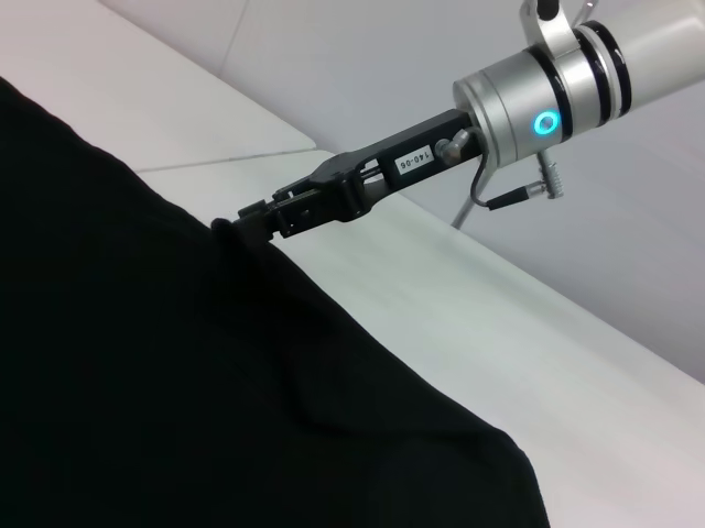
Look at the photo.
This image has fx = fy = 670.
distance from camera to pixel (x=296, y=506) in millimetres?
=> Maybe 317 millimeters.
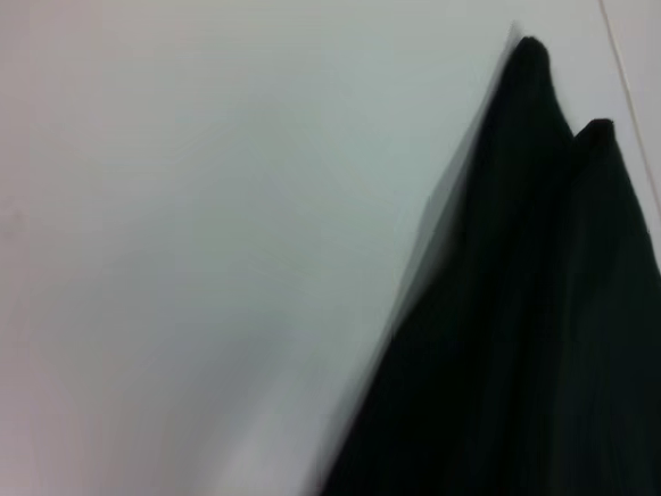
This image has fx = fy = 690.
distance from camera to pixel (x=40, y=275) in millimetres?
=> Maybe 124 millimeters.
